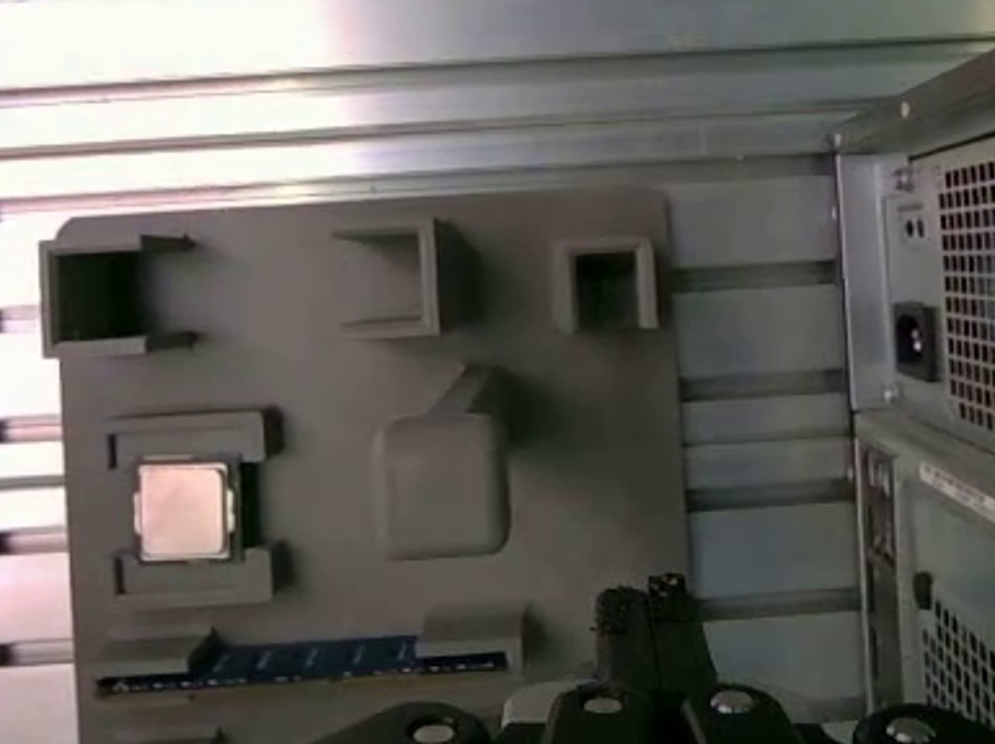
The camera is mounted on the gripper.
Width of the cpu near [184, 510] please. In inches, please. 1.4 in
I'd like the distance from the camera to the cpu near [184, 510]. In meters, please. 0.347 m
